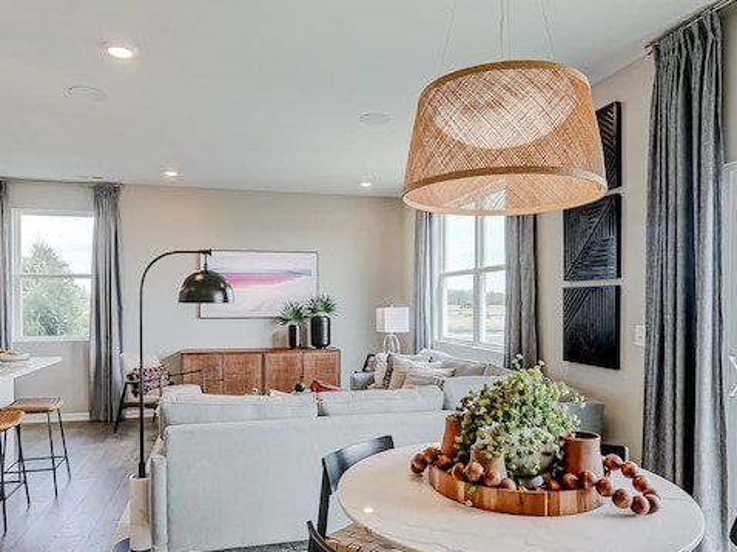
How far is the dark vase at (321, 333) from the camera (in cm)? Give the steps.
Edges: (320, 314), (319, 348)
True size ≈ 41.2 cm
Size in pixels = √((320 - 319)² + (348 - 314)²) = 34 px
Focal length ≈ 540 px
Distance from the camera = focal length × true size / size in pixels = 540 × 41.2 / 34 = 654.4 cm
